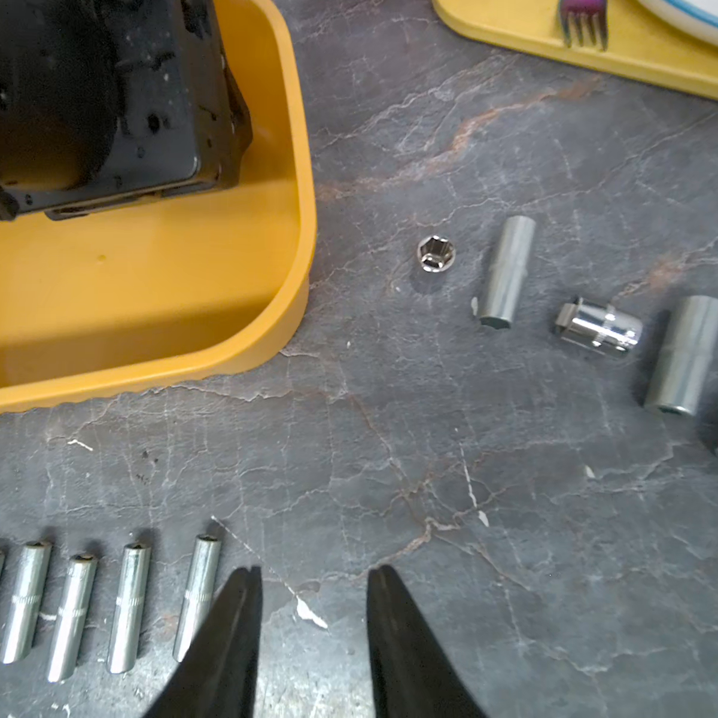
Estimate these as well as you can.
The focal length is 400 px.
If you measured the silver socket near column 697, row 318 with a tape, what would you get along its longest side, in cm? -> 4.9 centimeters
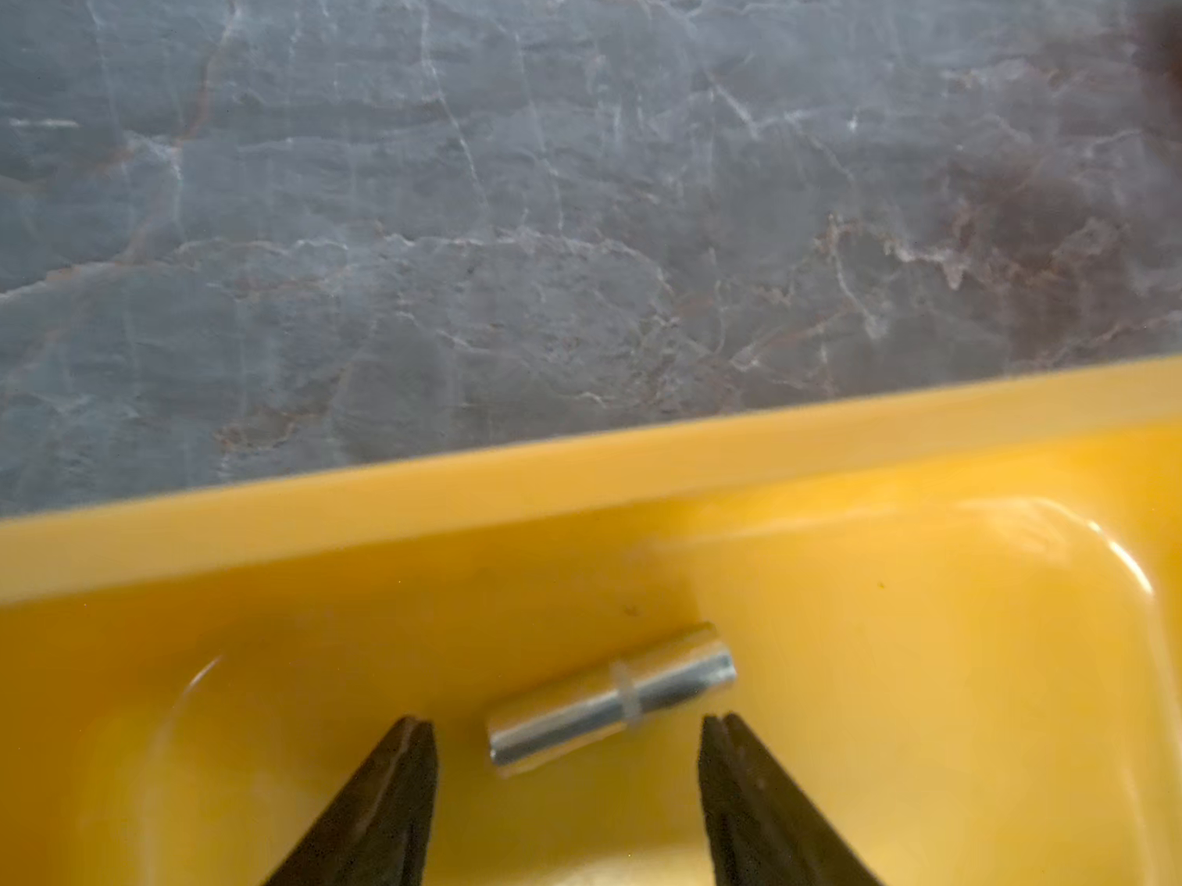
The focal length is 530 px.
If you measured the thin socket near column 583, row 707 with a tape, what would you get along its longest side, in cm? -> 4.7 centimeters
